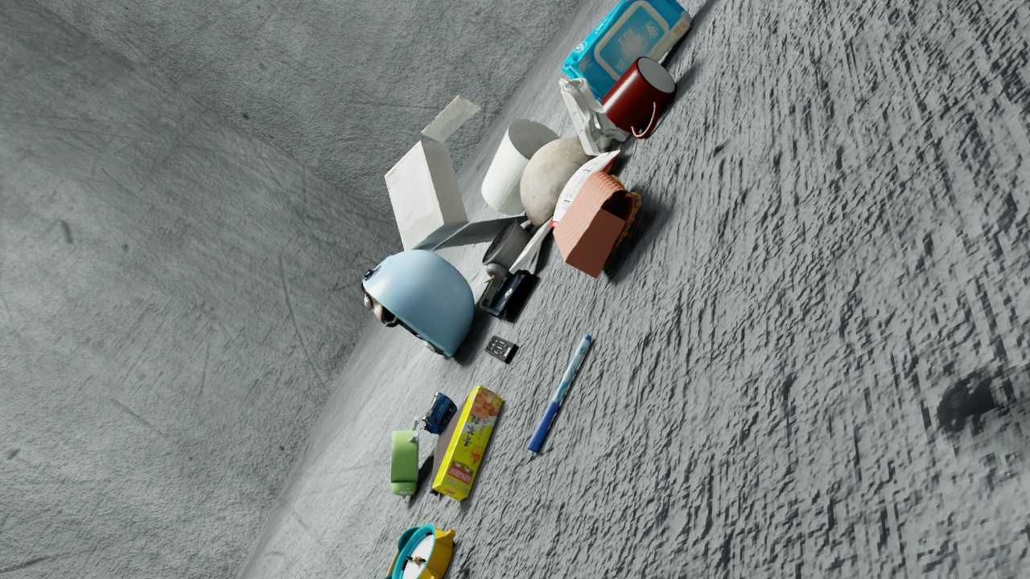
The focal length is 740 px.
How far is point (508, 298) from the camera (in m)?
1.194
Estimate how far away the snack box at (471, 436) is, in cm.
94.8
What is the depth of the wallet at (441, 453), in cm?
103.2
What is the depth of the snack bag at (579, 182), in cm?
114.7
